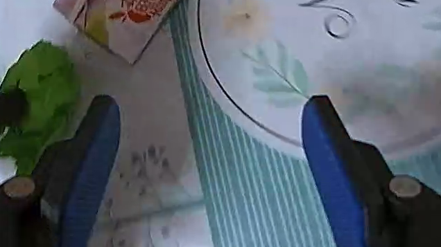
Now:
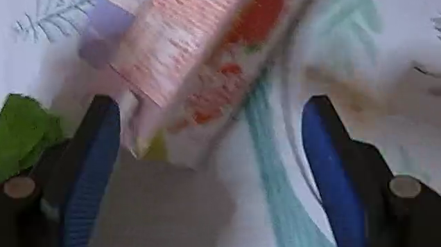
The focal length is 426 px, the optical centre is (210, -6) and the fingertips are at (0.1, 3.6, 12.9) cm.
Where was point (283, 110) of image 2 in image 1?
[197, 20]
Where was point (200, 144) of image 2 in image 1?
[134, 41]
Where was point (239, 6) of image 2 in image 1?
out of view
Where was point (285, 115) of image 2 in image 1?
[198, 24]
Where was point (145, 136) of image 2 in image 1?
[91, 19]
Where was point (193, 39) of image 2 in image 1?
out of view
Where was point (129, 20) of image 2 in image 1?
out of view
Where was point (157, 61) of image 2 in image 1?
out of view
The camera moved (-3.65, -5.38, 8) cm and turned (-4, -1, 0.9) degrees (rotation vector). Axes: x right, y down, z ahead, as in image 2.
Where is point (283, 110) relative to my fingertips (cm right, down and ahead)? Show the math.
Match in image 1: (197, 20)
Lens distortion: small
Without the rotation = (197, 20) rotated by (4, 1, -0.9) degrees = (205, -10)
Shift in y = -10 - 110 = -120 px
Pixels from centre = -10 - (-6) = -4 px
Depth = (focal length * move down - pixels from centre * move ahead) / shift = (426 * (-5.38) - (-4) * 8) / (-120) = (-2291.88 - (-32)) / (-120) = -2259.88 / (-120) = 18.8 cm
Right of the camera ~ 3.4 cm
Down from the camera ~ 5.3 cm
Offset = (right, down, depth) - fingertips = (3.4, 5.3, 18.8) - (0.1, 3.6, 12.9) = (3.3, 1.7, 5.9) cm
Between the fingers? no
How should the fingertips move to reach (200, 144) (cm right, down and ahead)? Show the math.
Match in image 1: (134, 41)
Lens distortion: small
Without the rotation = (134, 41) rotated by (4, 1, -0.9) degrees = (143, 12)
Shift in y = 12 - 144 = -132 px
Pixels from centre = 12 - (-6) = 18 px
Depth = (focal length * move down - pixels from centre * move ahead) / shift = (426 * (-5.38) - 18 * 8) / (-132) = (-2291.88 - 144) / (-132) = -2435.88 / (-132) = 18.5 cm
Right of the camera ~ -0.4 cm
Down from the camera ~ 6.8 cm
Offset = (right, down, depth) - fingertips = (-0.4, 6.8, 18.5) - (0.1, 3.6, 12.9) = (-0.5, 3.2, 5.6) cm
Between the fingers? no
